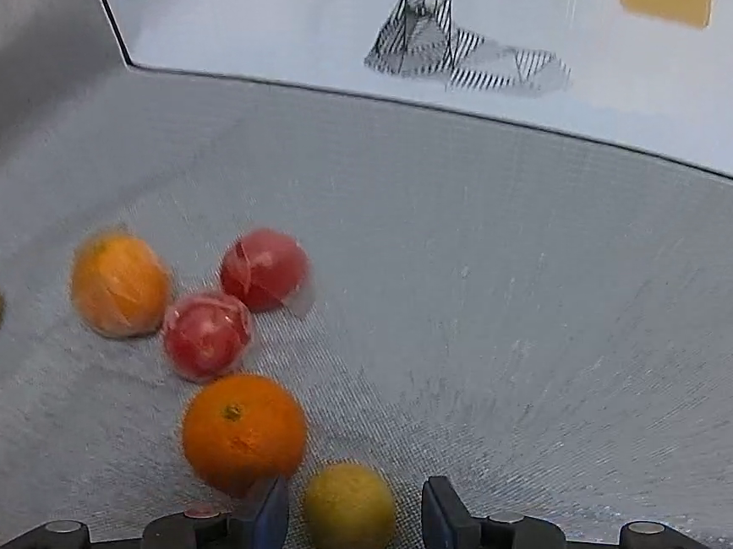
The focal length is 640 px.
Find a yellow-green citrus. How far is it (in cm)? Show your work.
Pixel: (349, 508)
Edge pixels: (304, 523), (395, 501)
Size in pixels = √((395 - 304)² + (523 - 501)²) = 94 px
Physical size ≈ 2.7 cm
Depth = focal length · physical size / size in pixels = 640 · 2.7 / 94 = 18.4 cm
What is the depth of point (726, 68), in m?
0.32
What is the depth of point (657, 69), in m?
0.33
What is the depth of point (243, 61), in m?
0.38
